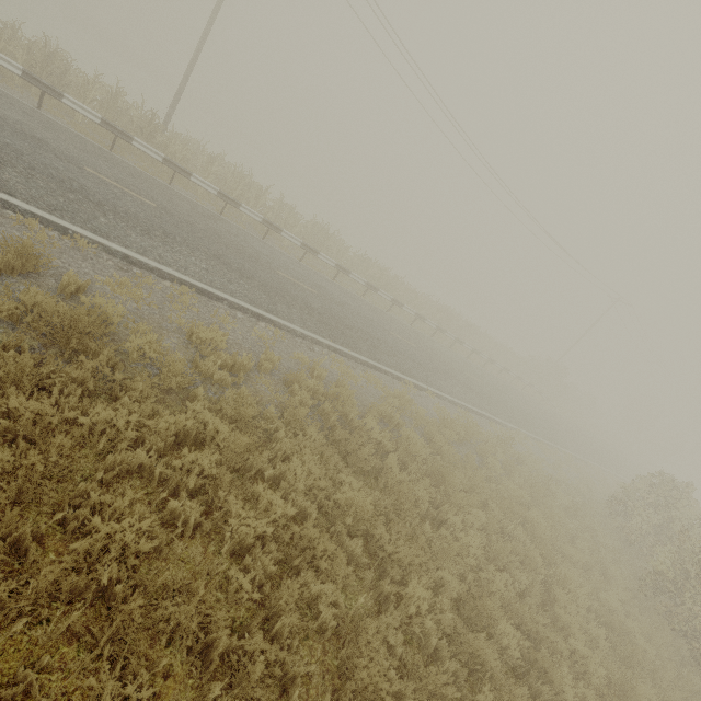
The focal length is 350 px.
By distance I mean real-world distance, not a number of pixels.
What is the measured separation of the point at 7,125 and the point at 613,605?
1833 cm

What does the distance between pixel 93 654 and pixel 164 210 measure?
1070 centimetres

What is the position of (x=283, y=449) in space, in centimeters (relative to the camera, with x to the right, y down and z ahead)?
(-110, 161, 571)

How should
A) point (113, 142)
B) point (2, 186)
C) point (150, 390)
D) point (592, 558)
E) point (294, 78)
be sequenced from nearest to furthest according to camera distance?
1. point (150, 390)
2. point (2, 186)
3. point (592, 558)
4. point (113, 142)
5. point (294, 78)

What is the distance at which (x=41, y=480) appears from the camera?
3.23 m

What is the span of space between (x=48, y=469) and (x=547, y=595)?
8807 millimetres

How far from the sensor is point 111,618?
2943 millimetres

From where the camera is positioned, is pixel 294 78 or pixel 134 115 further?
pixel 294 78

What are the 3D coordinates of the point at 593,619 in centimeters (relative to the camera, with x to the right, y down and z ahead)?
(524, 581, 757)

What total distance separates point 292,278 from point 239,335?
5.62 m

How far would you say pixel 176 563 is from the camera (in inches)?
148

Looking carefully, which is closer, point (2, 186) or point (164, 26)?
point (2, 186)

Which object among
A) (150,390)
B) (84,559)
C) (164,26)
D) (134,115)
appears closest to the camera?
(84,559)

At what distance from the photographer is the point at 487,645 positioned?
16.1 ft

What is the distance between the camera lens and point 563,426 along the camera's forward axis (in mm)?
25859

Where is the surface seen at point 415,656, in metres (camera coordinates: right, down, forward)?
(0.77, 3.63, 4.15)

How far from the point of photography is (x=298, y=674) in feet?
11.4

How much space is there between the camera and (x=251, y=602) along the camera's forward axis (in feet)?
12.0

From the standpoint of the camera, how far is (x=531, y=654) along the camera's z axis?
5297 millimetres

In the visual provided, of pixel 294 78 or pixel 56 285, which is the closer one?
pixel 56 285
